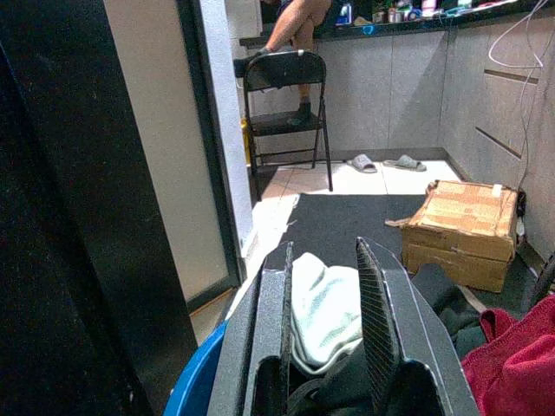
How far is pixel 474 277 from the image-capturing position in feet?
3.537

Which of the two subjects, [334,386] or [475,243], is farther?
[475,243]

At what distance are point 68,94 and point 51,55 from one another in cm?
2.4

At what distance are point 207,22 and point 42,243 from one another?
0.922m

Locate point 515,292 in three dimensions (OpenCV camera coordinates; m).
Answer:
(0.720, 0.255, 1.073)

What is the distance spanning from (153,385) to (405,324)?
1.050ft

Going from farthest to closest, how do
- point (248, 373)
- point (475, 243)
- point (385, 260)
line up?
point (475, 243) → point (385, 260) → point (248, 373)

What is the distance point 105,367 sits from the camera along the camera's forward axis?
0.262 metres

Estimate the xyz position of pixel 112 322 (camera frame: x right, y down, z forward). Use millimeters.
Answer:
(-127, 87, 268)

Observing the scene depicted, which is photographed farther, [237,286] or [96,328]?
[237,286]

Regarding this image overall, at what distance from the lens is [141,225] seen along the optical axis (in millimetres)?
307

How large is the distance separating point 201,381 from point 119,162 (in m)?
0.207

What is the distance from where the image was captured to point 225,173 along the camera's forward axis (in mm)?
1093

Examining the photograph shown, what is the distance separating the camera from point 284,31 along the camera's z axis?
1652 mm

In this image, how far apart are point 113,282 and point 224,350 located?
0.231m

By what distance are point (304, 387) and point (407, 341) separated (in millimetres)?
238

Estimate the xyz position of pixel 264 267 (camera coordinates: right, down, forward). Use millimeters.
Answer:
(-4, 15, 90)

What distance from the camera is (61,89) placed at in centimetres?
22.3

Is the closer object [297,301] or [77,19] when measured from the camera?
[77,19]

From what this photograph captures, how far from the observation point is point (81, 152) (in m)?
0.240

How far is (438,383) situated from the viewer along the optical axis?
0.062 meters

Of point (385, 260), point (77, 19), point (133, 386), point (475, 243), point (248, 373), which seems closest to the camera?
point (248, 373)

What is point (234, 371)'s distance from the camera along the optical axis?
0.220 feet
